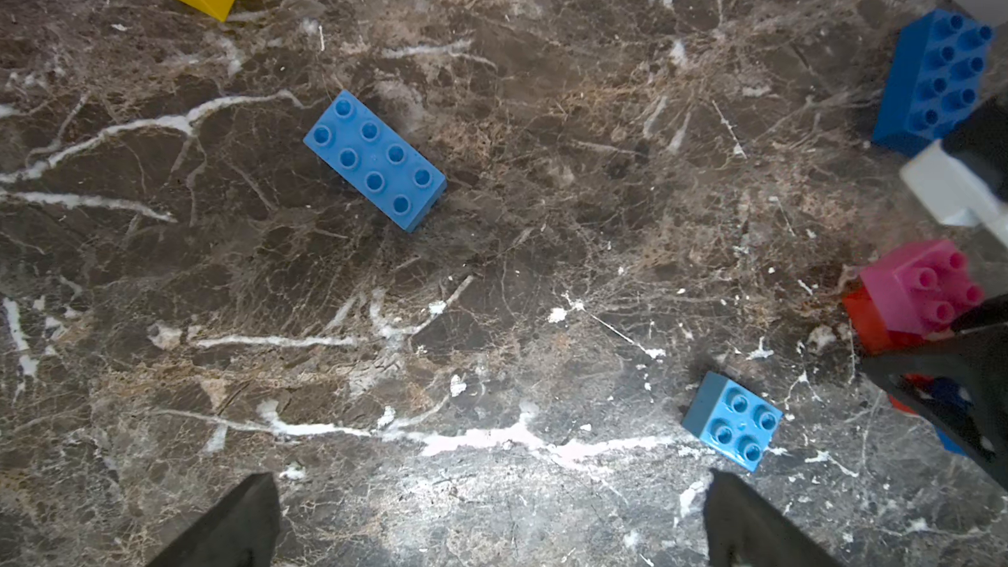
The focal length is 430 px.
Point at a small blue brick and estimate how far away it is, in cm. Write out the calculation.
Pixel: (356, 143)
Endpoints: (322, 114), (430, 207)
Apparent span = √((430 − 322)² + (207 − 114)²) = 143 px
Real span ≈ 6.6 cm
Depth = focal length × real span / apparent span = 430 × 6.6 / 143 = 19.8 cm
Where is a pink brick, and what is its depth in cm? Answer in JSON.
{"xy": [922, 290], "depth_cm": 19.3}
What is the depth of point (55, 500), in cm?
21.4
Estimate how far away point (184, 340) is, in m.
0.218
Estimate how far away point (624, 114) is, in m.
0.231
